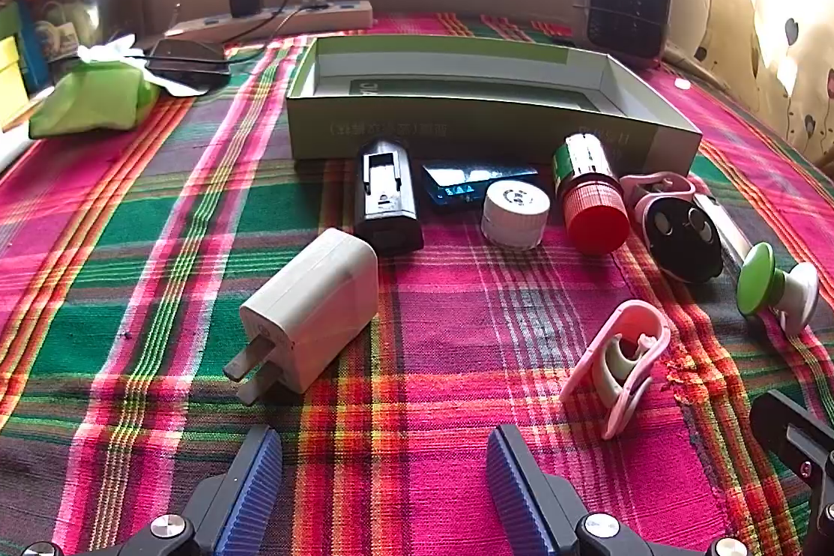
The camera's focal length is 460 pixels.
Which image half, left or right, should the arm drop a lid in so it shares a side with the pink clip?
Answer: right
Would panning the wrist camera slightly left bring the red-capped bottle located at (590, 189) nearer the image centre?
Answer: no
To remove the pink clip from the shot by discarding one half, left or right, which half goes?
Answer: right
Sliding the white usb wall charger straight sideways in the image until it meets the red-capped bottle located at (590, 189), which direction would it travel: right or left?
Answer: right
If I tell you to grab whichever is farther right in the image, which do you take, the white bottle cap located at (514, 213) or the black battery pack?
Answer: the white bottle cap
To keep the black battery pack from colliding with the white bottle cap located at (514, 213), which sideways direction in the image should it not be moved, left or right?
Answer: right
